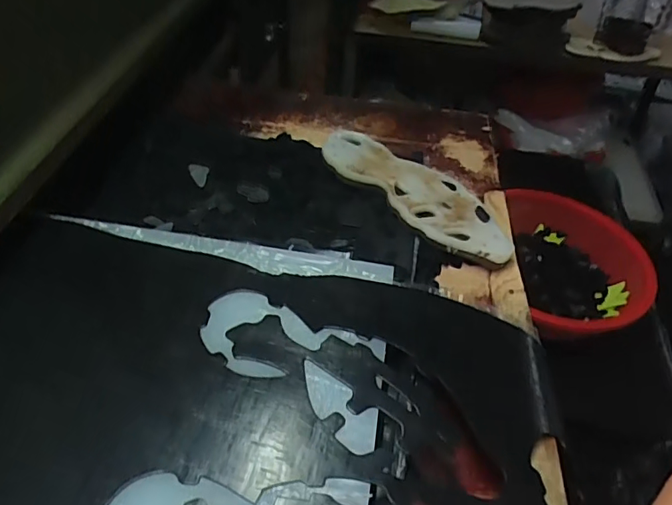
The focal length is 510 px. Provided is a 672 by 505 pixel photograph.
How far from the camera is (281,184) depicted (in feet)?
2.06

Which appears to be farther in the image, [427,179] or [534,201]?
[534,201]

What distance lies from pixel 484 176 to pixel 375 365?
39.5cm

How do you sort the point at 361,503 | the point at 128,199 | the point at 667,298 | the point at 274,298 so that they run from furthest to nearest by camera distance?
the point at 667,298
the point at 128,199
the point at 274,298
the point at 361,503

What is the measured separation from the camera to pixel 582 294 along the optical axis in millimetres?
1086

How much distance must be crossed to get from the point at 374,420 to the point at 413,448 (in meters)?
0.04

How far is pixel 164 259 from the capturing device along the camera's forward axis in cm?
48.9

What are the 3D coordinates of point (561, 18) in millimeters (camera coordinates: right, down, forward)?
(623, -646, 1404)

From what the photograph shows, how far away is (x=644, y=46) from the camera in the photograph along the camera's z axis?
1443mm

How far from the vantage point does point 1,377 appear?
38.7 centimetres

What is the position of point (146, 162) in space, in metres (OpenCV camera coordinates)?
(-0.231, -0.110, 0.619)

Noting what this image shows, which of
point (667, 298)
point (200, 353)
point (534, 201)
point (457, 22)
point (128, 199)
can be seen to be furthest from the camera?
point (667, 298)

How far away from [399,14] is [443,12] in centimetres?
12.2

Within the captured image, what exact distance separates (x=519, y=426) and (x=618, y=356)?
659 mm

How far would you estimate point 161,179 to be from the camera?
612 mm

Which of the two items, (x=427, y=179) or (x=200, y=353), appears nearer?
(x=200, y=353)

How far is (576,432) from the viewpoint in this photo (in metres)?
0.96

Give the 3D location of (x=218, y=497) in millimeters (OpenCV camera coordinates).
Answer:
(-79, 165, 342)

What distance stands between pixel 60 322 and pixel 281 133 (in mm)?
410

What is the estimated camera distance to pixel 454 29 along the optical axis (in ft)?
4.64

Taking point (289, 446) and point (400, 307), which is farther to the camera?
point (400, 307)

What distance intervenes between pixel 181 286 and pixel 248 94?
449mm

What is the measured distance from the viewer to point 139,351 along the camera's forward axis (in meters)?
0.42
